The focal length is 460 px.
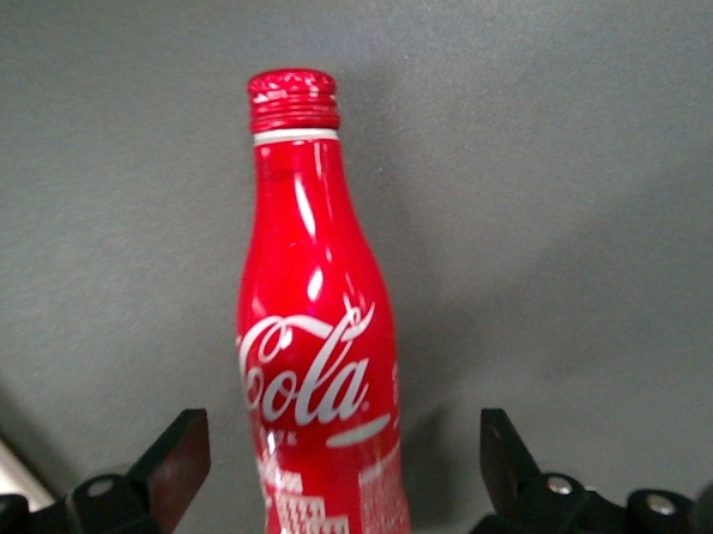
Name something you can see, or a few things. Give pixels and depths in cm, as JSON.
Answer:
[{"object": "coke bottle", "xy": [320, 368], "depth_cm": 13.0}]

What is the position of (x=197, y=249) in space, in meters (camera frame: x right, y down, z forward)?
(-0.061, -0.007, 0.178)

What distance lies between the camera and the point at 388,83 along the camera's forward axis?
0.166 meters

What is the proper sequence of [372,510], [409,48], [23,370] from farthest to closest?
[23,370]
[409,48]
[372,510]

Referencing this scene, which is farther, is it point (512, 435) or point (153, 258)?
point (153, 258)

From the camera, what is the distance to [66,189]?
0.176 meters

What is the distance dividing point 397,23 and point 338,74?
2.8cm

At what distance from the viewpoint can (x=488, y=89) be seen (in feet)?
0.541

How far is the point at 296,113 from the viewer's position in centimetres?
13.2

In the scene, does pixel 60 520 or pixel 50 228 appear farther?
pixel 50 228

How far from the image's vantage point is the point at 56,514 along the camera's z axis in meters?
0.097

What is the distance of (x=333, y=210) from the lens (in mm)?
137

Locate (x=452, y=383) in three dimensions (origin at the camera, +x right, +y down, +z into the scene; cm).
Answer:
(3.8, 4.6, 18.3)

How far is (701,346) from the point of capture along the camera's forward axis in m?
0.177

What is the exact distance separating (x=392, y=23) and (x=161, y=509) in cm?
16.5

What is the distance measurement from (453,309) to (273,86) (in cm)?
10.3

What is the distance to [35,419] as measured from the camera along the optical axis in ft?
0.628

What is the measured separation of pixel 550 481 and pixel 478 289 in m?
0.089
